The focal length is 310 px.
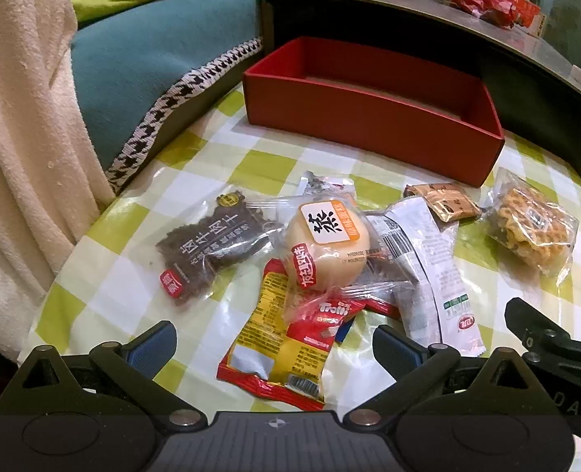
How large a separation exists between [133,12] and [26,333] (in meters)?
0.381

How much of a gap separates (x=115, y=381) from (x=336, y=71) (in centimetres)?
49.3

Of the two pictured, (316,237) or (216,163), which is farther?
(216,163)

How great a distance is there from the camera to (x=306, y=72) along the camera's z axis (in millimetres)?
452

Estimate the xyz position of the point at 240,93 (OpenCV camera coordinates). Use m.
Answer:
(-0.071, -0.209, 0.405)

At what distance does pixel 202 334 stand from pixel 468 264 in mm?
236

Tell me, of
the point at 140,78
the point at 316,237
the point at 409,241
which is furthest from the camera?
the point at 140,78

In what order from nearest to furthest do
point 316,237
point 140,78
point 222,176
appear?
point 316,237 < point 140,78 < point 222,176

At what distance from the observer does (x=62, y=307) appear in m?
0.220

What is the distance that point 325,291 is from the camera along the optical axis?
188 millimetres

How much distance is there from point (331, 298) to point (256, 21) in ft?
1.410

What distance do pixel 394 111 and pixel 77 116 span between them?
0.982ft

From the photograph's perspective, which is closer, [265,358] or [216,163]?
[265,358]

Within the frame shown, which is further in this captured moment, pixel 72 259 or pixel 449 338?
pixel 72 259

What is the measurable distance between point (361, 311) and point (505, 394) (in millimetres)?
170

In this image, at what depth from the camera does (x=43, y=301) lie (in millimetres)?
225

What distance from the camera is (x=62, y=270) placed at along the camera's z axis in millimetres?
240

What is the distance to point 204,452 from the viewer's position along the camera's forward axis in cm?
4.5

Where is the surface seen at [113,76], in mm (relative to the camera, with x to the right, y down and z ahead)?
(-161, -153, 221)

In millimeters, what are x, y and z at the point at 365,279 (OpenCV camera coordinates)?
(49, 28, 191)

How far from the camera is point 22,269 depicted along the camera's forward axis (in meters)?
0.209

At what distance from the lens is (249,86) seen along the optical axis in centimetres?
31.6

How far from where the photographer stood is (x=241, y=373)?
19.3 centimetres
